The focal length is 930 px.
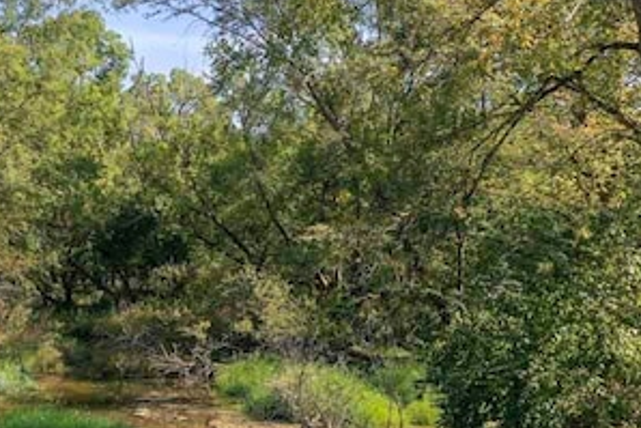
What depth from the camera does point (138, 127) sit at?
3589 centimetres

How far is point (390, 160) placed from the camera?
16.5m

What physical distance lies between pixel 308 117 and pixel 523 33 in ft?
40.7

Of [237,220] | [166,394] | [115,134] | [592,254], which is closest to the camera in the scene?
[592,254]

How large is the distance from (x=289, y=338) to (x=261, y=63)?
7.13 m

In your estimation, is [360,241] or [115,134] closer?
[360,241]

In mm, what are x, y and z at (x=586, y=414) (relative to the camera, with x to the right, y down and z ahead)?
(3380, 2550, 11732)

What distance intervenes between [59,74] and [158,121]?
4.46 meters

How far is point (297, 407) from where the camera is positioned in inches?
731

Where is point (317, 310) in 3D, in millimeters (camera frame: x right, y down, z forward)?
(-78, 2295, 21772)

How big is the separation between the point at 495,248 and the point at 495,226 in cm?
32

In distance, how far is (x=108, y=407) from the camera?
67.5 ft

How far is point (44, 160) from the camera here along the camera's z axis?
28.8 metres

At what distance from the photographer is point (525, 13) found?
537 inches

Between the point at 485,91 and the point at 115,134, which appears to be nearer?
the point at 485,91

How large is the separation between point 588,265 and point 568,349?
1.18 m

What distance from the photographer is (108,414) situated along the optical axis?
1953cm

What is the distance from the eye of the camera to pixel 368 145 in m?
21.1

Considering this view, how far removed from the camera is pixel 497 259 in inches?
511

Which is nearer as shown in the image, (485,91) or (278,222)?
(485,91)

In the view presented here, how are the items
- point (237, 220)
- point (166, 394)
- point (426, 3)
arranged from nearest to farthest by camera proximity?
point (426, 3) < point (166, 394) < point (237, 220)

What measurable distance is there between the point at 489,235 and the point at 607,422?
10.2ft

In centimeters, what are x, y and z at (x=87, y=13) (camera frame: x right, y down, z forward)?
(-759, -644, 3054)
